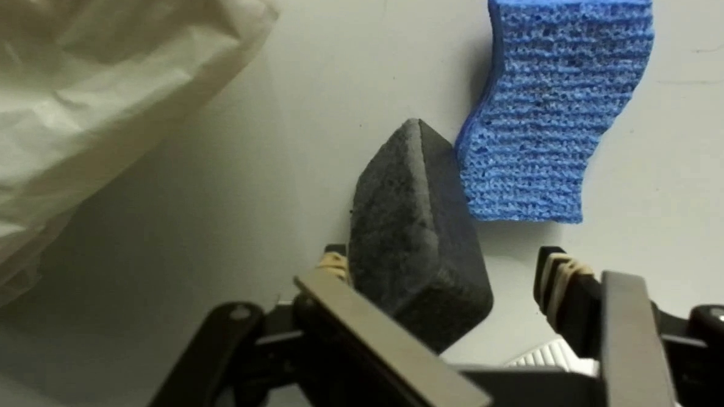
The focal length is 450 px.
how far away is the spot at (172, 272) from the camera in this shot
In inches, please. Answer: Around 12.0 inches
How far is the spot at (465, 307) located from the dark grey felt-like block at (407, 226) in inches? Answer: Around 1.4 inches
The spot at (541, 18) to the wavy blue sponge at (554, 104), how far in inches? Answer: Around 1.6 inches
